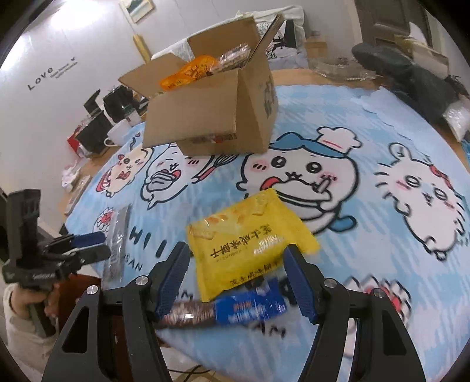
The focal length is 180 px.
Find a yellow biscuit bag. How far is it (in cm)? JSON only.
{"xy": [240, 243], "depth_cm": 13.7}
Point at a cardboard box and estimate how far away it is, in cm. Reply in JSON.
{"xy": [226, 112], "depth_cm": 14.6}
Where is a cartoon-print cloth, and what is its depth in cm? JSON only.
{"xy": [371, 178], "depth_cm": 15.4}
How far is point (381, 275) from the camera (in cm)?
10.0
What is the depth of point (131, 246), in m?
0.20
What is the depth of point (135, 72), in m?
0.20
